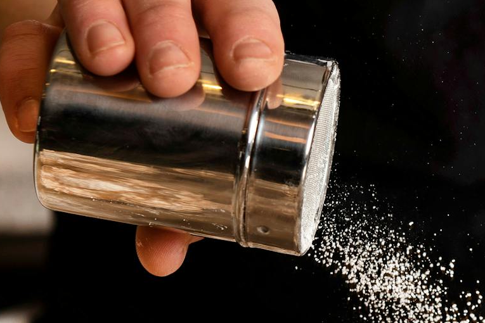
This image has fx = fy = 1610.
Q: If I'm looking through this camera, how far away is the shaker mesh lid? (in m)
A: 0.499 m.
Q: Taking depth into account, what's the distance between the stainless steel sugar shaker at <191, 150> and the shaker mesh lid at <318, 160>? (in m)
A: 0.046 m.
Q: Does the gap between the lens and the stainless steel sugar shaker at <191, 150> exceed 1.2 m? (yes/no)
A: No.
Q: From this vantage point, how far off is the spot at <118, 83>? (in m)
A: 0.478 m.
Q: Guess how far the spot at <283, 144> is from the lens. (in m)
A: 0.471 m.
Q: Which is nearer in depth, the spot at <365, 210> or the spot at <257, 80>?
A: The spot at <257, 80>.
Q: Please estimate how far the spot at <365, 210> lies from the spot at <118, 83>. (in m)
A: 0.114 m.
